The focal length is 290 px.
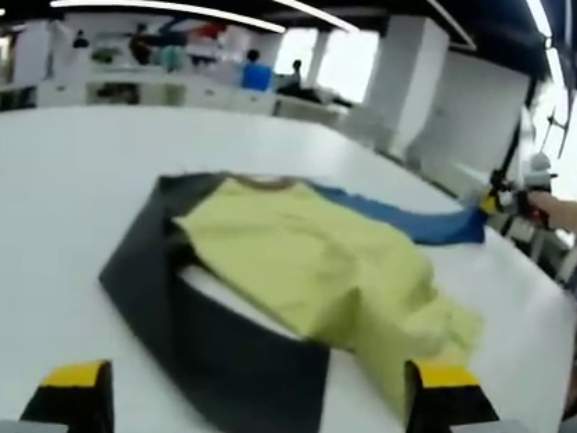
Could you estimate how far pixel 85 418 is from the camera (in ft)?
0.17

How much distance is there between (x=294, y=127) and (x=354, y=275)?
863 millimetres

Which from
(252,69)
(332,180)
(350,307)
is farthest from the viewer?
(252,69)

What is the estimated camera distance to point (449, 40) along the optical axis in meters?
3.57

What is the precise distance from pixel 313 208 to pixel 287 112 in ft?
7.92

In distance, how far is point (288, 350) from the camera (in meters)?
0.19

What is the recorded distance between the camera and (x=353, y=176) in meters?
0.65

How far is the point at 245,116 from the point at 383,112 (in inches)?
139.69

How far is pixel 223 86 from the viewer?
2.13 m

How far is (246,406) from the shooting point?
0.475 ft

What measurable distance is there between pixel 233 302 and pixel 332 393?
4.17 inches

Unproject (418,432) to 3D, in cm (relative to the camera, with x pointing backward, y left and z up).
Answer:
(-7.0, -4.5, -6.8)

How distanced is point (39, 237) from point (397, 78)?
443.3 centimetres

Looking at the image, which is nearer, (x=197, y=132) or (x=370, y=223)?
(x=370, y=223)

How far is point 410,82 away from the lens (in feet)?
11.67

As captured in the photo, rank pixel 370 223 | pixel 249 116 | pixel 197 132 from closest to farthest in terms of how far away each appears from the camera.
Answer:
pixel 370 223 < pixel 197 132 < pixel 249 116

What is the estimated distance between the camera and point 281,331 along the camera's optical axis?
0.21m

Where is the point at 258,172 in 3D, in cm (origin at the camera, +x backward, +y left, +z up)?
(-49.7, 5.1, 7.6)

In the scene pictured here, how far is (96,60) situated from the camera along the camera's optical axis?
12.420 ft

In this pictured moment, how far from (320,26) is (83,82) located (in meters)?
5.26

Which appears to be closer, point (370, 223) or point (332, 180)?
point (370, 223)

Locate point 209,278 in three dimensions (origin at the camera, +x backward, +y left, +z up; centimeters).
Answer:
(-24.1, 6.7, -5.3)
